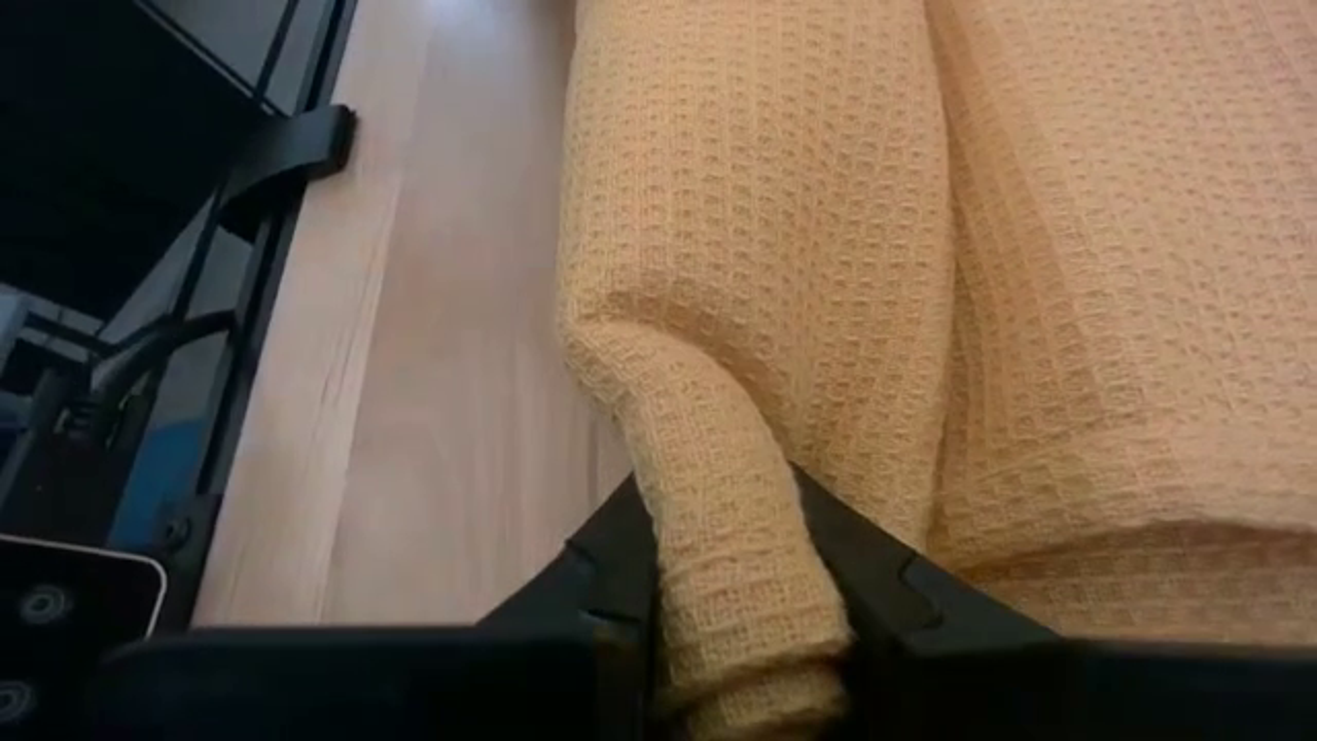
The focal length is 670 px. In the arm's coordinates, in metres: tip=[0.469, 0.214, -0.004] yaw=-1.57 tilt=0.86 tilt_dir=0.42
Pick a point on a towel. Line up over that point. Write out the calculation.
Towel: at (741, 587)
Spot straight below the gripper: (725, 487)
Offset right in the image ≈ 0.014 m
Offset up in the image ≈ -0.019 m
Image right, in the arm's axes = (cos(yaw), sin(yaw)) = (cos(-1.57), sin(-1.57)) = (0.001, -1.000)
Image up, in the arm's axes = (-sin(yaw), cos(yaw)) = (1.000, 0.001)
Move = offset right × image right + offset up × image up = 0.014 × (0.001, -1.000) + (-0.019) × (1.000, 0.001) = (-0.019, -0.014) m
Target = tip + move = (0.469, 0.214) + (-0.019, -0.014) = (0.450, 0.200) m
Distance to move = √((-0.019)² + (-0.014)²) = 0.024 m
Lined up before moving (within 0.02 m)? 0.024 ≥ 0.02, so no
